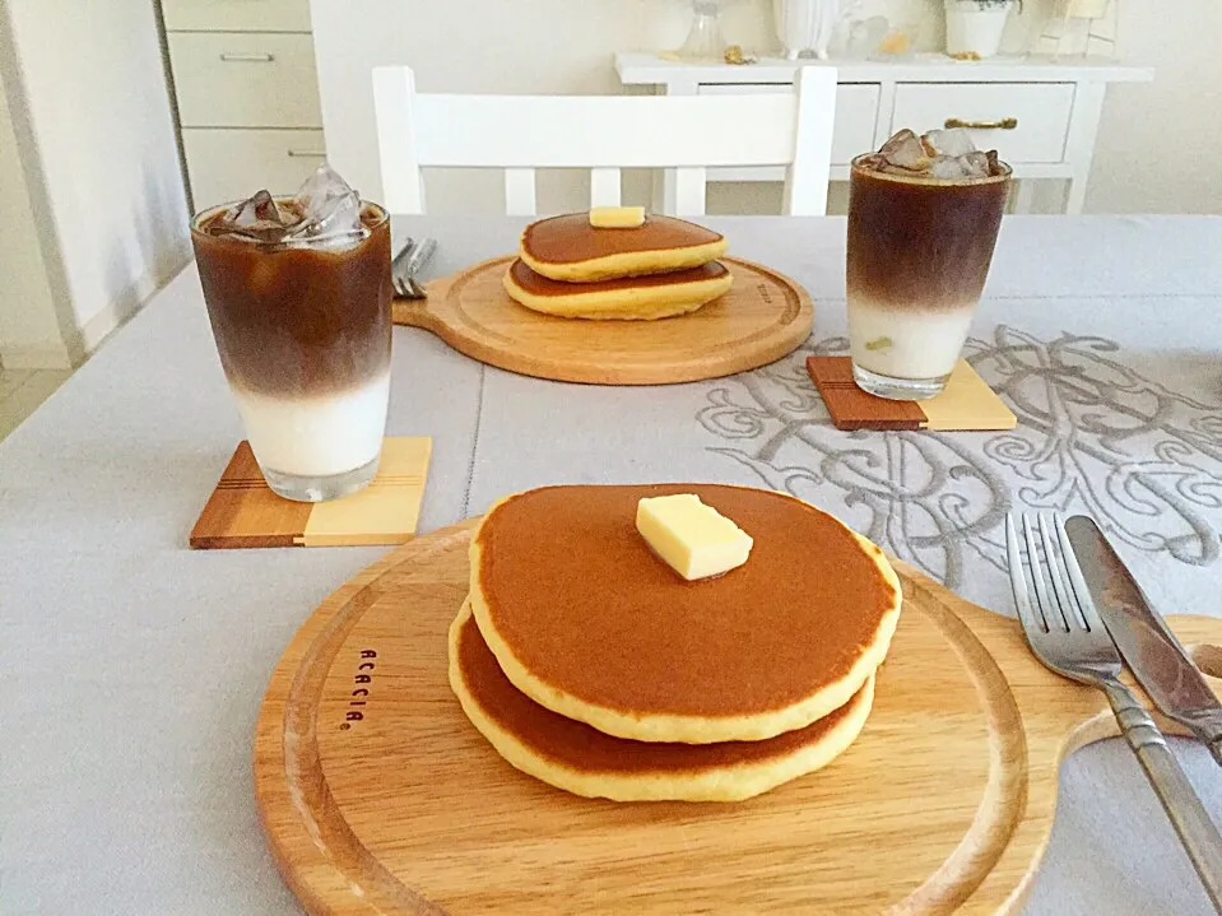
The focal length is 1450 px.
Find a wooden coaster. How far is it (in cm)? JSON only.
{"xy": [316, 520], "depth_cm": 58.7}
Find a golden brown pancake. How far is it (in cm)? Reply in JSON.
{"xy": [673, 626], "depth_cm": 46.0}
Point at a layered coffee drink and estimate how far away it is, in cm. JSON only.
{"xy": [303, 331], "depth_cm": 56.6}
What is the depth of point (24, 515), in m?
0.589
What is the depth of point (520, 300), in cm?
77.8
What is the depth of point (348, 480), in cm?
60.4
